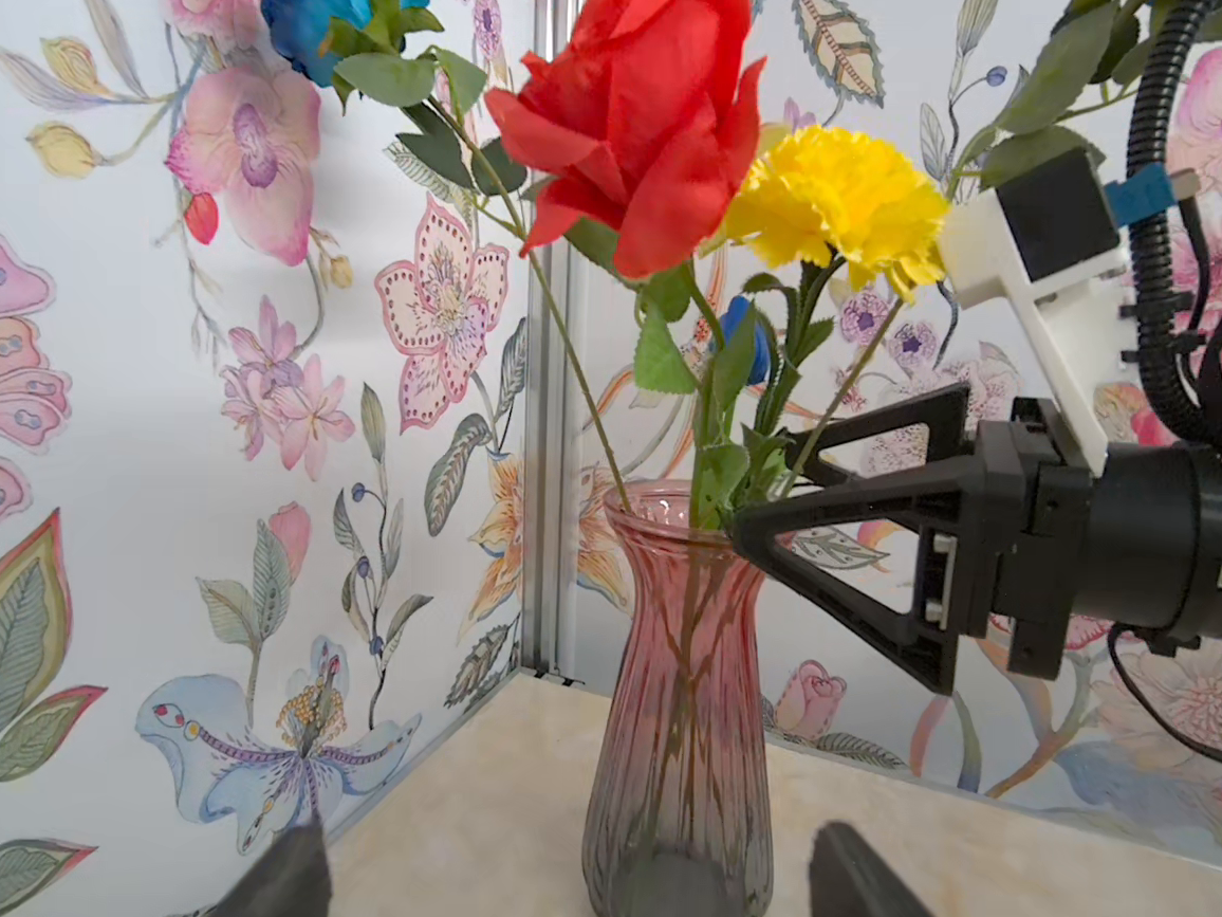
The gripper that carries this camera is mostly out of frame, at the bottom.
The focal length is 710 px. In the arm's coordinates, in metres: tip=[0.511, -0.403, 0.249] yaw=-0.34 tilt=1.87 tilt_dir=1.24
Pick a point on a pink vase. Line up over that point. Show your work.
Pink vase: pixel (672, 726)
Where the gripper would land: below the image
Error right in the image ≈ 0.052 m
Error up in the image ≈ 0.236 m
Image right, in the arm's axes = (cos(yaw), sin(yaw)) = (cos(-0.34), sin(-0.34)) = (0.943, -0.333)
Image up, in the arm's axes = (-sin(yaw), cos(yaw)) = (0.333, 0.943)
Move = error right * image right + error up * image up = 0.052 * (0.943, -0.333) + 0.236 * (0.333, 0.943) = (0.128, 0.205) m
Goal = tip + move = (0.511, -0.403) + (0.128, 0.205) = (0.639, -0.198) m
Distance to move = sqrt(0.128^2 + 0.205^2) = 0.242 m
Lined up to begin with (within 0.02 m)? 0.242 >= 0.02, so no
